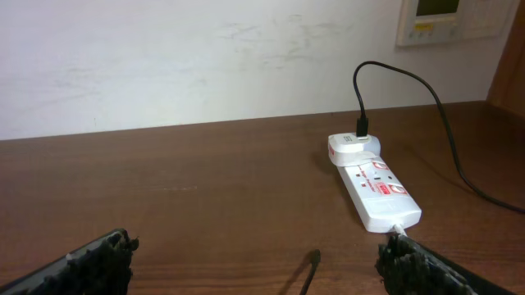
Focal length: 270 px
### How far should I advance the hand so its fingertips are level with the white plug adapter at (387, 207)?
about 0.180 metres

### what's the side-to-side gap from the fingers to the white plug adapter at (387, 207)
right: 0.147 metres

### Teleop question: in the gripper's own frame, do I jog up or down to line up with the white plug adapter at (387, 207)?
down

